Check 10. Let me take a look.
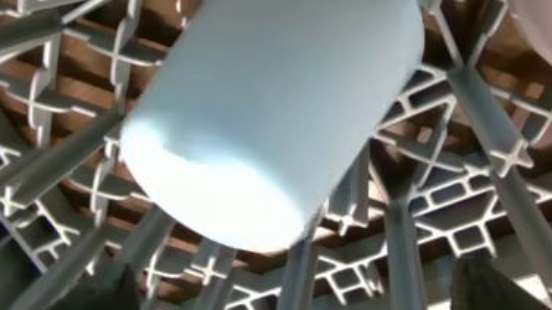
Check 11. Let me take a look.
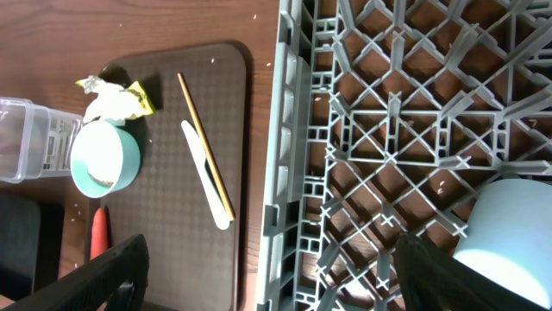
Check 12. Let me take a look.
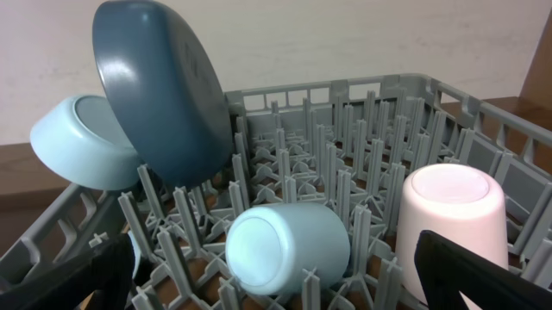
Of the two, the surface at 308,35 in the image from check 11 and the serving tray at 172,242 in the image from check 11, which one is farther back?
serving tray at 172,242 in the image from check 11
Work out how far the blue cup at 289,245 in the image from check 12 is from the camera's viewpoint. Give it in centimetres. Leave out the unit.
18.1
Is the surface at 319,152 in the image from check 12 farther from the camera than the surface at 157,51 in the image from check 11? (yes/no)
No.
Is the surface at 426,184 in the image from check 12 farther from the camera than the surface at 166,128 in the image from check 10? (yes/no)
Yes.
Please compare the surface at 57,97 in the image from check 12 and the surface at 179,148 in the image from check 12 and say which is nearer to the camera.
surface at 179,148 in the image from check 12
